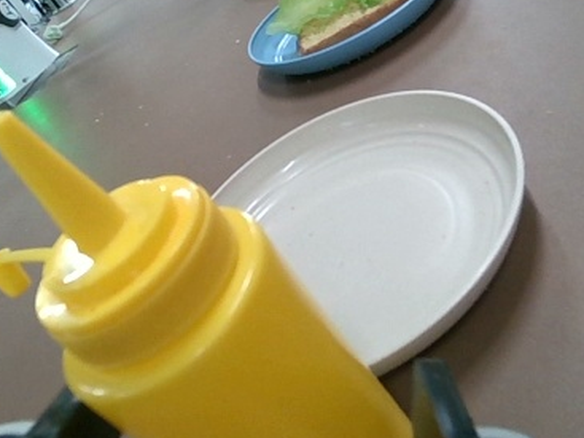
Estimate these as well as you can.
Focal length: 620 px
- I'm trying to aim at the bottle at (228, 378) — tell me the sideways and up/down shift. Answer in cm.
- 0.4 cm left, 2.8 cm up.
- How far away from the viewer does the bottle at (228, 378) sit in cm?
- 10.7 cm.
